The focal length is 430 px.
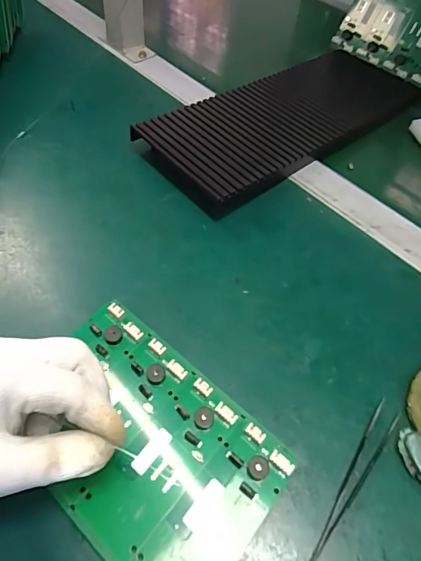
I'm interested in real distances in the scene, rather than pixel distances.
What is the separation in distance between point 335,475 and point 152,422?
127 mm

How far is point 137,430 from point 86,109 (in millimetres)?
398

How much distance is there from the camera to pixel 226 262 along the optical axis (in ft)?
1.288

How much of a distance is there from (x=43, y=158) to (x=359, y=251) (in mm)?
352

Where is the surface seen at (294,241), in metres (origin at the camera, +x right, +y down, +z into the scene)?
(0.080, -0.040, 0.409)

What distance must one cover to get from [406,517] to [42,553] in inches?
8.86

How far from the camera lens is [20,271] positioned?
0.375m

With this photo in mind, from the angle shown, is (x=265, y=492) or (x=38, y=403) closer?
(x=38, y=403)

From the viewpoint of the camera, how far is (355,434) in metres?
0.317

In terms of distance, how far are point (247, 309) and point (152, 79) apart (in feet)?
1.238

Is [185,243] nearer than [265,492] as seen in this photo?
No

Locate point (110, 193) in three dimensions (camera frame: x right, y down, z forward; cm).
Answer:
(-10.7, -9.4, 44.4)

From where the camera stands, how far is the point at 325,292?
383mm

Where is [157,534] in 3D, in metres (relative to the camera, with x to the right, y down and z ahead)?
(-0.032, 0.149, 0.273)

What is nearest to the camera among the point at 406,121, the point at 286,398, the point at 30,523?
the point at 30,523

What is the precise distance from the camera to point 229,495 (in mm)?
285

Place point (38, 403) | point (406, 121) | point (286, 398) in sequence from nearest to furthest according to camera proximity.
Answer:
point (38, 403) < point (286, 398) < point (406, 121)

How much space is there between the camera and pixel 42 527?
10.85 inches

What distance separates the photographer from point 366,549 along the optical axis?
282mm

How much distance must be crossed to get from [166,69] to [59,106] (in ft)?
0.520

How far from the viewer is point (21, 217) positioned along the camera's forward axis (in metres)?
0.413

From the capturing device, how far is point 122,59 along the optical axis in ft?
1.887

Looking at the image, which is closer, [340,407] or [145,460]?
[145,460]
